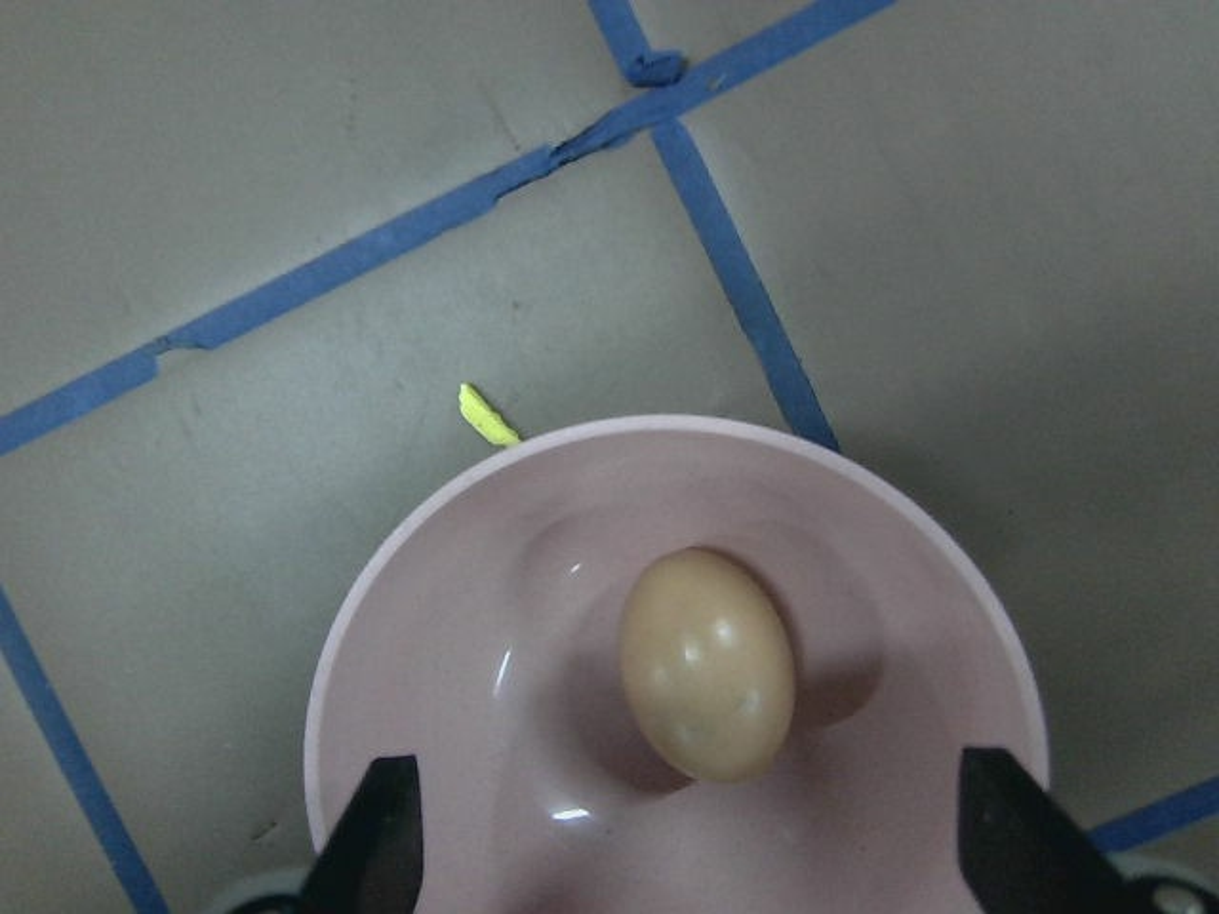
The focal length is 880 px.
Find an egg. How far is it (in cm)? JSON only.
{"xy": [705, 648], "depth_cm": 20.3}
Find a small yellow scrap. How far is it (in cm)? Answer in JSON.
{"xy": [484, 419], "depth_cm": 21.8}
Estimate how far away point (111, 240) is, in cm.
21.9
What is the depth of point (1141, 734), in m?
0.223
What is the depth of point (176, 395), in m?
0.223
